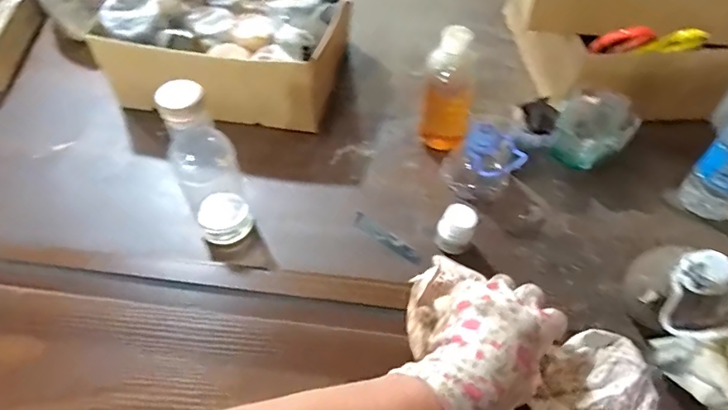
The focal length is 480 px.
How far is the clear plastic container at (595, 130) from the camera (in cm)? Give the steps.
Edges: (555, 125), (640, 125)
Real span ≈ 11.5 cm
Apparent span = 640 − 555 = 85 px
Distance = focal length × real span ÷ apparent span = 480 × 11.5 ÷ 85 = 64.9 cm
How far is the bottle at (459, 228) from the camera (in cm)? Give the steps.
Edges: (467, 204), (445, 252)
Real span ≈ 6.3 cm
Apparent span = √((467 − 445)² + (252 − 204)²) = 53 px
Distance = focal length × real span ÷ apparent span = 480 × 6.3 ÷ 53 = 57.1 cm
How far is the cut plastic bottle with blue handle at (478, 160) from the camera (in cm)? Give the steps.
Edges: (506, 131), (456, 195)
Real span ≈ 10.6 cm
Apparent span = √((506 − 456)² + (195 − 131)²) = 81 px
Distance = focal length × real span ÷ apparent span = 480 × 10.6 ÷ 81 = 62.8 cm
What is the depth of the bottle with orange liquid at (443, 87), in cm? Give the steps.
Edges: (455, 25), (442, 151)
Real span ≈ 16.3 cm
Apparent span = √((455 − 442)² + (151 − 25)²) = 127 px
Distance = focal length × real span ÷ apparent span = 480 × 16.3 ÷ 127 = 61.6 cm
